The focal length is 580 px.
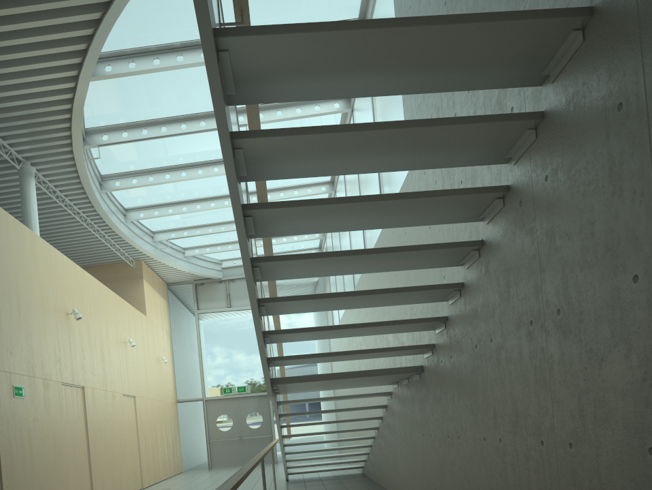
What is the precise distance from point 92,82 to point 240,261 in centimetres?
982

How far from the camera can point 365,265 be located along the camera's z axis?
414 cm

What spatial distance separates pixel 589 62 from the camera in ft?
8.89

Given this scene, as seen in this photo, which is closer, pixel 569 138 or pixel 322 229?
pixel 569 138

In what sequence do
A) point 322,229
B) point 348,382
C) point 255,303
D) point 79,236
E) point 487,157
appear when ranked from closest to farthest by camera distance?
point 487,157 < point 322,229 < point 255,303 < point 348,382 < point 79,236

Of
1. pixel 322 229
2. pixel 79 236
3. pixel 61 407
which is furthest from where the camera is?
pixel 79 236

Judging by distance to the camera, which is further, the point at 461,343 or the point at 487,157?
the point at 461,343

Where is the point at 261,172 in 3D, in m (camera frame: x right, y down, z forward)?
(-0.35, -0.37, 3.36)

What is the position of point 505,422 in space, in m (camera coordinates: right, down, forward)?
(1.14, 1.08, 3.51)

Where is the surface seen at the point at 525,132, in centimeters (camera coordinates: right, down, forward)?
(100, -53, 323)

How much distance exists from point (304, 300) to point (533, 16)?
7.44 ft

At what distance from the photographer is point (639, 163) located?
2308 mm

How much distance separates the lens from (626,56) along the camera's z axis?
2444 millimetres

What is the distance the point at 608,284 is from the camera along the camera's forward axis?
245cm

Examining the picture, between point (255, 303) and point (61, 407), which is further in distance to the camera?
point (61, 407)

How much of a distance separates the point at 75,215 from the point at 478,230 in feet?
30.5

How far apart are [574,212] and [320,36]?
132 cm

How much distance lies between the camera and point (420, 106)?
18.2ft

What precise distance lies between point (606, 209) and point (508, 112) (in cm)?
122

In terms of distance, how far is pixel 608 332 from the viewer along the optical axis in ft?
7.95

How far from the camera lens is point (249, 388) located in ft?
55.3

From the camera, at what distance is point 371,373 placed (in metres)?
5.61

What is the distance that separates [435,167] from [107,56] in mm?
5952
